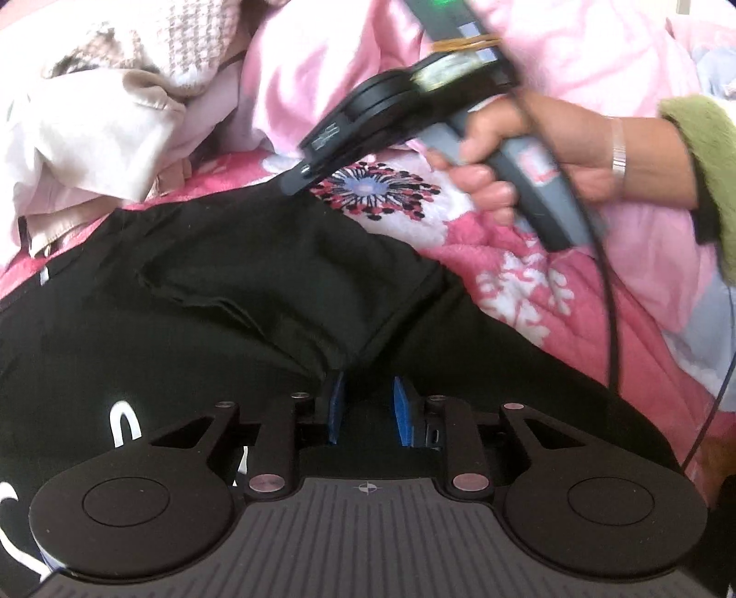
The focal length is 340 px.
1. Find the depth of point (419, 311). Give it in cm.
18.1 cm
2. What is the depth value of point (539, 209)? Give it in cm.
16.8 cm
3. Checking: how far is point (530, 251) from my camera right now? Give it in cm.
23.7 cm
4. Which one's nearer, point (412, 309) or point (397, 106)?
Point (397, 106)
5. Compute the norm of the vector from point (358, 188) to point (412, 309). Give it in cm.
17.4 cm
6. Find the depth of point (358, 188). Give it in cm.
30.9 cm
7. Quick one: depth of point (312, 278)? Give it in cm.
18.9 cm
